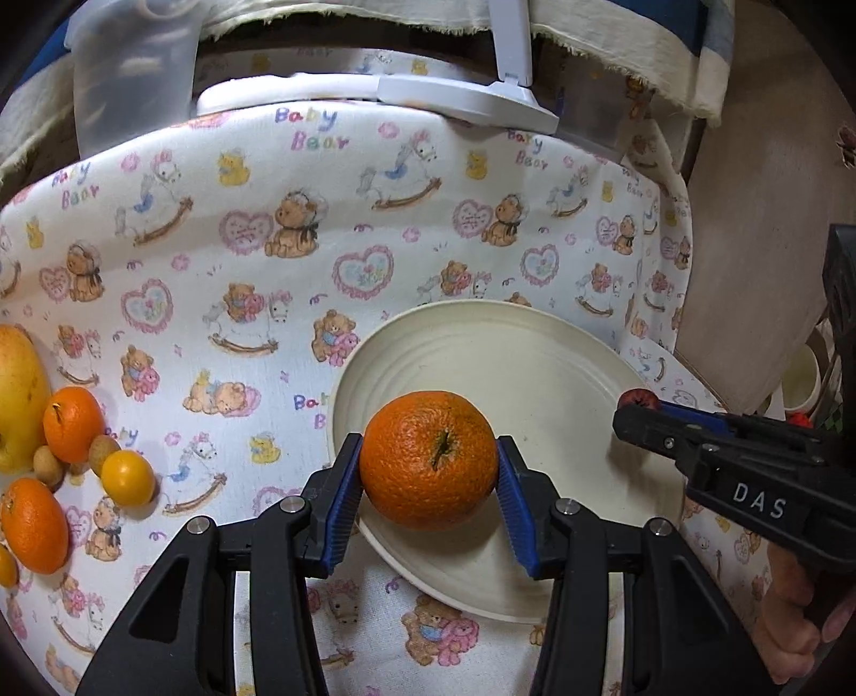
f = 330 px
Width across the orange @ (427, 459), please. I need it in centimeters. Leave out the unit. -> 4.4
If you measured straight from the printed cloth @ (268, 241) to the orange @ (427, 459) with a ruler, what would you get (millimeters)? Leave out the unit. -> 133
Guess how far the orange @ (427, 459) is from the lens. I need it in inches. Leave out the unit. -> 3.7
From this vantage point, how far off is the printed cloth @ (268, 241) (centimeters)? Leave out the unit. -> 14.8
